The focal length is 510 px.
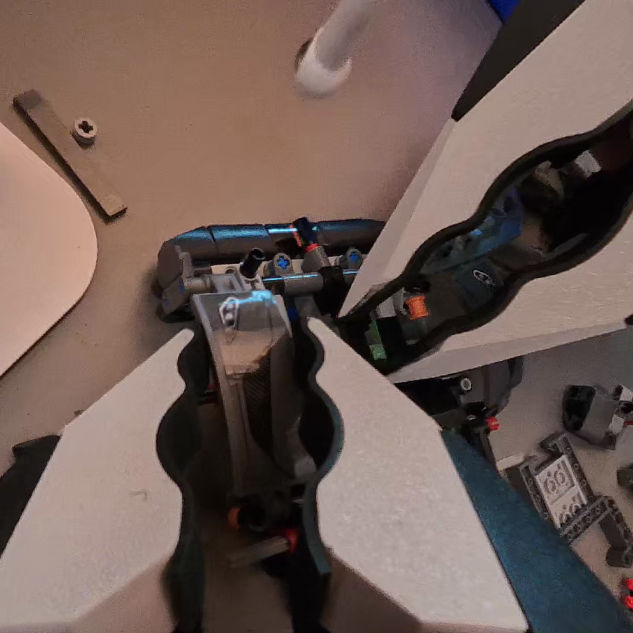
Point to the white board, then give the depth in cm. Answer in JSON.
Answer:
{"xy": [11, 273], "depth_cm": 14.4}

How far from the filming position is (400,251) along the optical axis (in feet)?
0.510

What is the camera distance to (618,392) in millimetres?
266

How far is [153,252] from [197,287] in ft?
0.126

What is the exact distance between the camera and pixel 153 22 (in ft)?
0.686

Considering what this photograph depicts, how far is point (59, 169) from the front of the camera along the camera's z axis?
0.551ft

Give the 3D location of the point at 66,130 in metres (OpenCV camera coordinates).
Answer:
(-0.085, -0.060, 0.170)

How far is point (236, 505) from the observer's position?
0.144m

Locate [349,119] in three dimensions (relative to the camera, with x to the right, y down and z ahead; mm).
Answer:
(11, -86, 251)

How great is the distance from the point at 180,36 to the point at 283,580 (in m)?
0.209

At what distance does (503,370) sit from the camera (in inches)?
8.11

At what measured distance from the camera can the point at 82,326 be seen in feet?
0.503

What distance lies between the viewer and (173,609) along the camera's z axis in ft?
0.216
